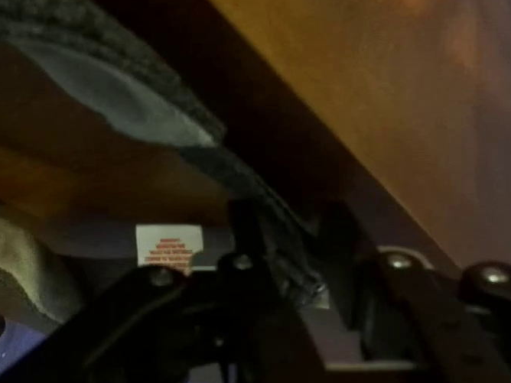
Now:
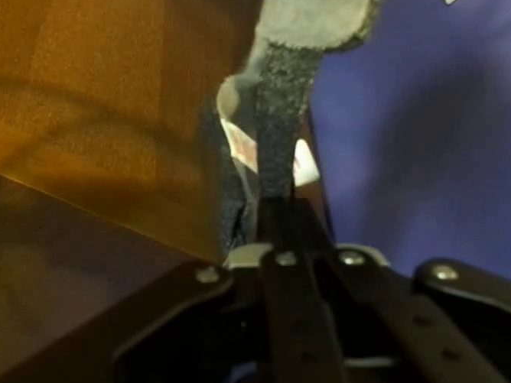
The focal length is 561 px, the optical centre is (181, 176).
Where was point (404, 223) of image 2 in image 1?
out of view
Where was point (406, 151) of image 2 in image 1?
out of view
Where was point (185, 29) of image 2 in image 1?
out of view
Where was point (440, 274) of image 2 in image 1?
on the gripper
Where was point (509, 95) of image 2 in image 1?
out of view
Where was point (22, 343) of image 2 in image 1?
hidden
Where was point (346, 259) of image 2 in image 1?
on the gripper
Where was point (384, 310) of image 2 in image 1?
on the gripper
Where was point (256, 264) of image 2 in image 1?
on the gripper
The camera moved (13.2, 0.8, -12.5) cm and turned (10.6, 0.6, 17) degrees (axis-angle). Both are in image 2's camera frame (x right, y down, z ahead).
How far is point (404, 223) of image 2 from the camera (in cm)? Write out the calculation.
Match in image 1: out of view, so can't triangulate
Depth by eye ≈ 41.3 cm
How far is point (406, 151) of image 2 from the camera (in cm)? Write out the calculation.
Match in image 1: out of view, so can't triangulate
Depth by eye ≈ 43.8 cm
